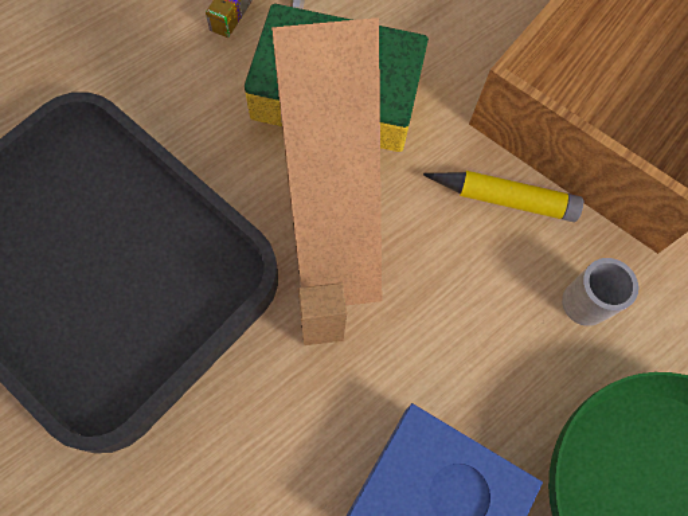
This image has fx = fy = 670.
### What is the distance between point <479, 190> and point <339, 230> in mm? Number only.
109

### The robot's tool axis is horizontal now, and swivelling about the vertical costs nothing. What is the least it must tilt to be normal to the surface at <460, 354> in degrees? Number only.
90

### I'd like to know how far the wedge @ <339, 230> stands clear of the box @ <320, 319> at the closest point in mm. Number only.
5

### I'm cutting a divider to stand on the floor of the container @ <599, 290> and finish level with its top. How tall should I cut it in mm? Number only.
37

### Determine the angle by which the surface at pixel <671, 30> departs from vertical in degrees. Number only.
90

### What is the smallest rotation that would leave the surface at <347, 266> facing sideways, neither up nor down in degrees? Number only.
32

